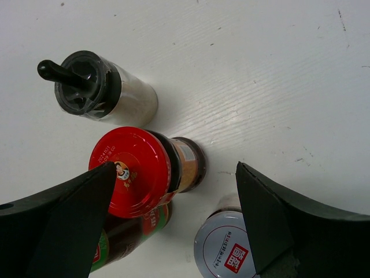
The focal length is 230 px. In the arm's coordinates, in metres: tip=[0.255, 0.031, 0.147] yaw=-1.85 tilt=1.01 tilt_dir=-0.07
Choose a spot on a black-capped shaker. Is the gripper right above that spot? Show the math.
Black-capped shaker: at (95, 88)
Where the gripper would land: (216, 165)
Error right in the image ≈ -0.087 m
Error up in the image ≈ 0.070 m
Image right, in the arm's axes = (cos(yaw), sin(yaw)) = (cos(-1.85), sin(-1.85)) = (-0.276, -0.961)
Image up, in the arm's axes = (-sin(yaw), cos(yaw)) = (0.961, -0.276)
Move = error right × image right + error up × image up = -0.087 × (-0.276, -0.961) + 0.070 × (0.961, -0.276) = (0.091, 0.064) m
Target = tip + move = (0.255, 0.031) + (0.091, 0.064) = (0.346, 0.095) m
Distance to move = √(0.091² + 0.064²) = 0.111 m
Lined up (within 0.02 m)? 0.111 ≥ 0.02, so no
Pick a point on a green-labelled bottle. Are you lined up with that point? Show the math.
Green-labelled bottle: at (125, 231)
Where the gripper would land: (216, 165)
Error right in the image ≈ -0.058 m
Error up in the image ≈ -0.055 m
Image right, in the arm's axes = (cos(yaw), sin(yaw)) = (cos(-1.85), sin(-1.85)) = (-0.276, -0.961)
Image up, in the arm's axes = (-sin(yaw), cos(yaw)) = (0.961, -0.276)
Move = error right × image right + error up × image up = -0.058 × (-0.276, -0.961) + (-0.055) × (0.961, -0.276) = (-0.037, 0.071) m
Target = tip + move = (0.255, 0.031) + (-0.037, 0.071) = (0.218, 0.102) m
Distance to move = √((-0.037)² + 0.071²) = 0.080 m
Lined up (within 0.02 m)? 0.080 ≥ 0.02, so no
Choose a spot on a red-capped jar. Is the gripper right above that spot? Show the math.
Red-capped jar: at (130, 171)
Where the gripper would land: (216, 165)
Error right in the image ≈ -0.034 m
Error up in the image ≈ -0.002 m
Image right, in the arm's axes = (cos(yaw), sin(yaw)) = (cos(-1.85), sin(-1.85)) = (-0.276, -0.961)
Image up, in the arm's axes = (-sin(yaw), cos(yaw)) = (0.961, -0.276)
Move = error right × image right + error up × image up = -0.034 × (-0.276, -0.961) + (-0.002) × (0.961, -0.276) = (0.007, 0.033) m
Target = tip + move = (0.255, 0.031) + (0.007, 0.033) = (0.262, 0.064) m
Distance to move = √(0.007² + 0.033²) = 0.034 m
Lined up (within 0.02 m)? 0.034 ≥ 0.02, so no
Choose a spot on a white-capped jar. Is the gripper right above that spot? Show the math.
White-capped jar: at (225, 251)
Where the gripper would land: (216, 165)
Error right in the image ≈ 0.026 m
Error up in the image ≈ -0.064 m
Image right, in the arm's axes = (cos(yaw), sin(yaw)) = (cos(-1.85), sin(-1.85)) = (-0.276, -0.961)
Image up, in the arm's axes = (-sin(yaw), cos(yaw)) = (0.961, -0.276)
Move = error right × image right + error up × image up = 0.026 × (-0.276, -0.961) + (-0.064) × (0.961, -0.276) = (-0.069, -0.007) m
Target = tip + move = (0.255, 0.031) + (-0.069, -0.007) = (0.186, 0.024) m
Distance to move = √((-0.069)² + (-0.007)²) = 0.069 m
Lined up (within 0.02 m)? 0.069 ≥ 0.02, so no
